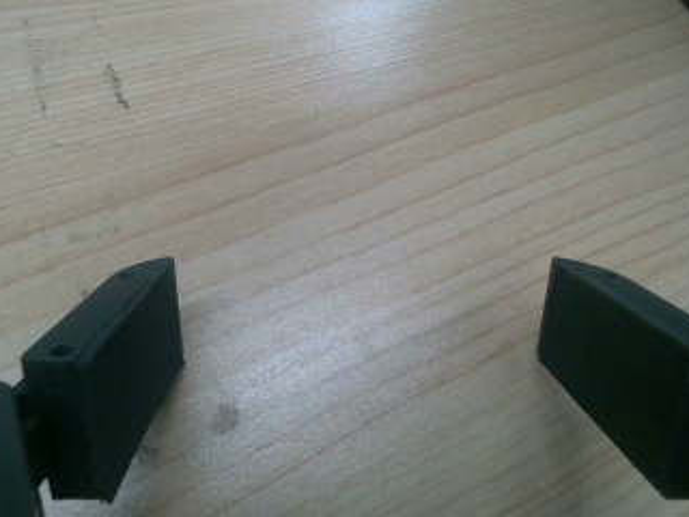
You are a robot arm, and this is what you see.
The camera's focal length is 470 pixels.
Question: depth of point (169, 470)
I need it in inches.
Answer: I'd estimate 4.1 in.

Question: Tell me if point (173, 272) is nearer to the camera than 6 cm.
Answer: no

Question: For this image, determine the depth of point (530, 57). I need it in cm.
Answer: The camera is 18.0 cm from point (530, 57).

